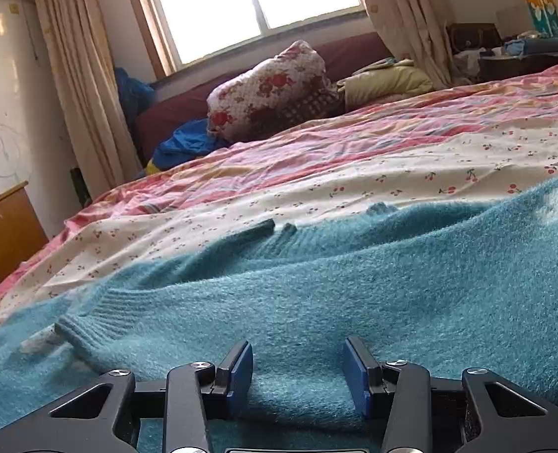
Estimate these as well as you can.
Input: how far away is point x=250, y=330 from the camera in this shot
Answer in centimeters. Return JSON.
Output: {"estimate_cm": 19.1}
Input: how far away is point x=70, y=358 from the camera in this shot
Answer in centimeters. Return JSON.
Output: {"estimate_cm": 22.5}
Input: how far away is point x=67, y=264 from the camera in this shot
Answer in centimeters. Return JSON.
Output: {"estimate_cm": 46.5}
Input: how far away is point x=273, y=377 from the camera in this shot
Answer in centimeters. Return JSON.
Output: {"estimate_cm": 15.1}
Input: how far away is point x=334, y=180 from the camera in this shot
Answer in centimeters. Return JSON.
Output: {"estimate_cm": 43.0}
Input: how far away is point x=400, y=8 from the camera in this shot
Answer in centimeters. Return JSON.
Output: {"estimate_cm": 169.8}
